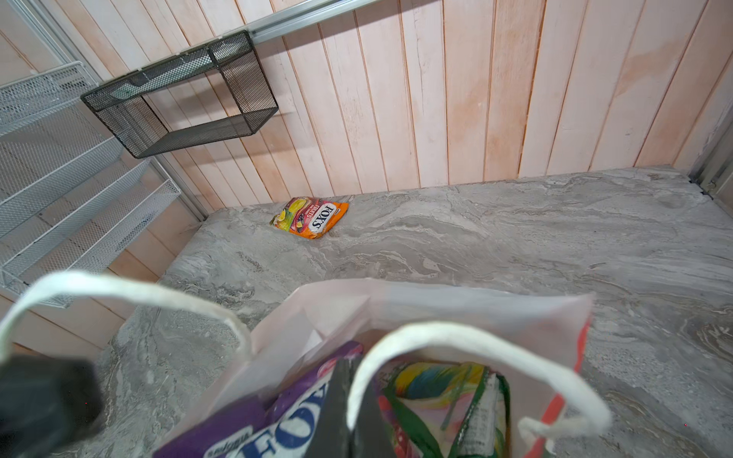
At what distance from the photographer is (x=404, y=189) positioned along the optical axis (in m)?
0.632

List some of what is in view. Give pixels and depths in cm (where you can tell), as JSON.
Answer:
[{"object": "packets", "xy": [310, 216], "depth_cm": 59.7}, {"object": "handles", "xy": [119, 289]}]

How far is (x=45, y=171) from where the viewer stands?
0.546 meters

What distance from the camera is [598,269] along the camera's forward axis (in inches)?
14.77

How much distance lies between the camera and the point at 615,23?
372mm

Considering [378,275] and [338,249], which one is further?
[338,249]

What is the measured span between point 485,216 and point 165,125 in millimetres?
776

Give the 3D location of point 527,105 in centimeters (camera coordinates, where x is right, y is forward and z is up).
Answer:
(32.3, 46.1, 20.3)

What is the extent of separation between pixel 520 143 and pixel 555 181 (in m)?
0.102

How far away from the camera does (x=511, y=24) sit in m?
0.399

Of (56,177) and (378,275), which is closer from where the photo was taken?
(378,275)

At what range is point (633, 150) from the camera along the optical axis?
1.528ft

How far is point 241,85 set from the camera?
0.562m

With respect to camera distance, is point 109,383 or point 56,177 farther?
point 56,177

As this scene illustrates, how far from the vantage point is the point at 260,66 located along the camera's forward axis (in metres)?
0.521

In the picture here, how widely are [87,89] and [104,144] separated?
13.0 centimetres

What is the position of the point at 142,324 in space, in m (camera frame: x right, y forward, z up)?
(-0.462, 0.575, -0.210)

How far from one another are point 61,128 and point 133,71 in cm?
20.9
